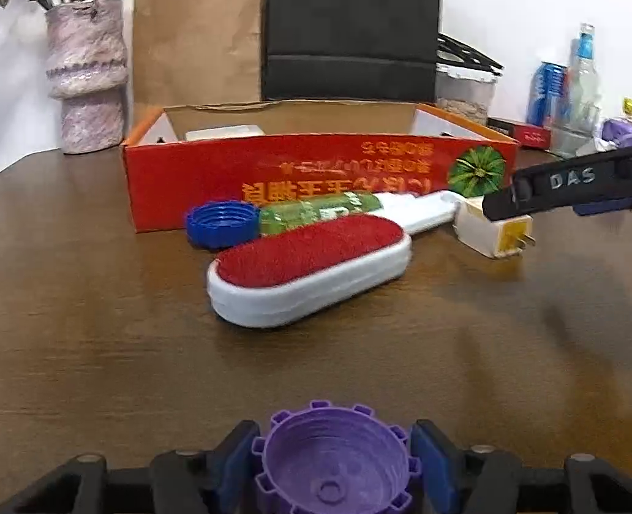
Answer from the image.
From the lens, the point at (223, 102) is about 26 in away.
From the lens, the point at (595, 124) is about 27 in away.
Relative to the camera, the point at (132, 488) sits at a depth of 3 in.
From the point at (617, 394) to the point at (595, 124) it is 27 in.
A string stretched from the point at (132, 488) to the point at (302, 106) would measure 21 in.
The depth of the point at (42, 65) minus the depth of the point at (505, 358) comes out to 17 in.
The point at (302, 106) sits 22 in from the camera.
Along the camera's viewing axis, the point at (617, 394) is 8 in out.
